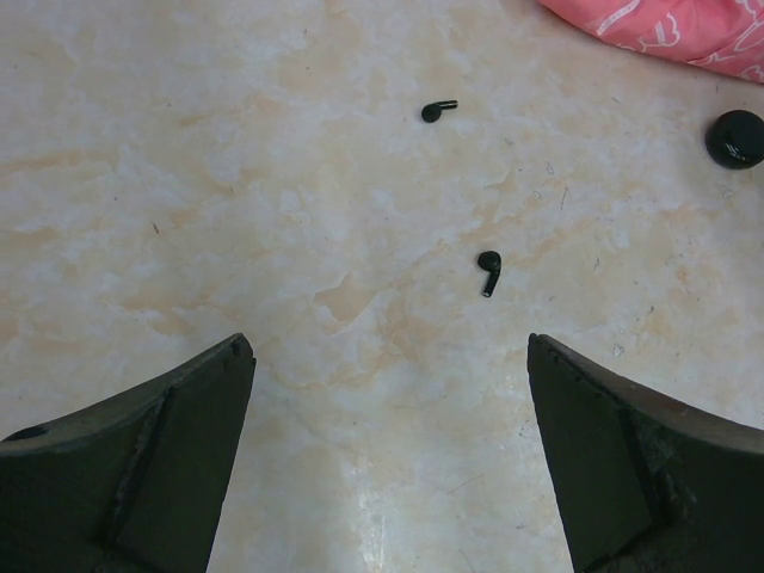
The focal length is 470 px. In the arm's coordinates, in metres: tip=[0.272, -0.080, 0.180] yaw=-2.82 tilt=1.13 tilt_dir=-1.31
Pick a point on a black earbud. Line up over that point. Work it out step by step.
Black earbud: at (490, 262)
Going straight down, the gripper lands at: (362, 379)
Gap right in the image ≈ 0.089 m
Gap up in the image ≈ 0.082 m
Image right, in the arm's axes = (cos(yaw), sin(yaw)) = (cos(-2.82), sin(-2.82)) = (-0.949, -0.316)
Image up, in the arm's axes = (-sin(yaw), cos(yaw)) = (0.316, -0.949)
Move = gap right × image right + gap up × image up = 0.089 × (-0.949, -0.316) + 0.082 × (0.316, -0.949) = (-0.059, -0.106) m
New position = tip + move = (0.272, -0.080) + (-0.059, -0.106) = (0.213, -0.186) m
Length of the move = √((-0.059)² + (-0.106)²) = 0.121 m
Lined up already (within 0.02 m)? 0.121 ≥ 0.02, so no
